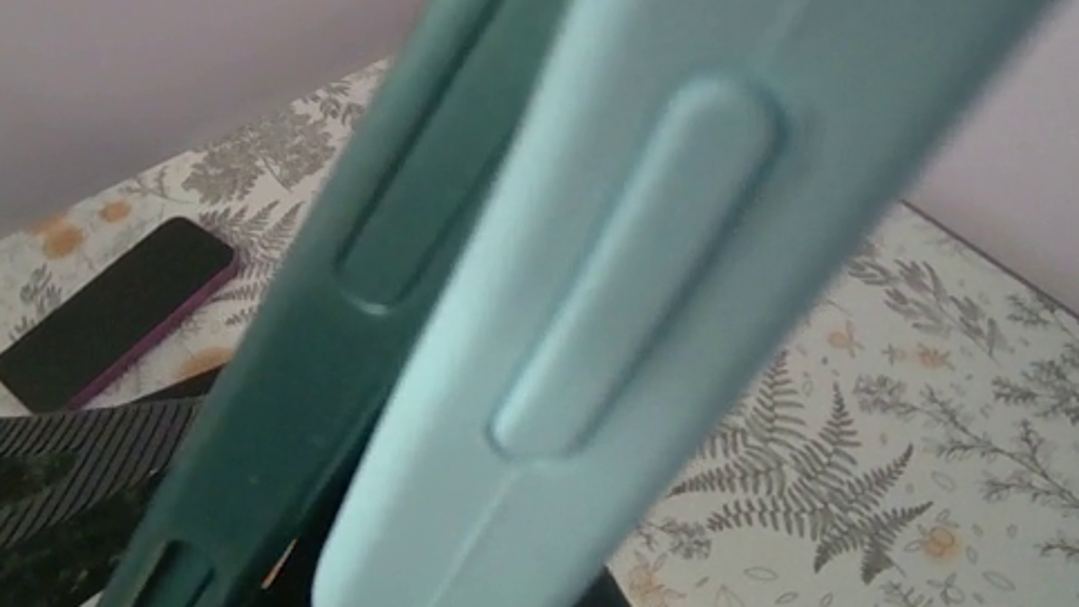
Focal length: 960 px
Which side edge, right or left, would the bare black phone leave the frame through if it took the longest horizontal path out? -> right
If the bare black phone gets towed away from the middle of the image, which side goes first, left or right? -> left
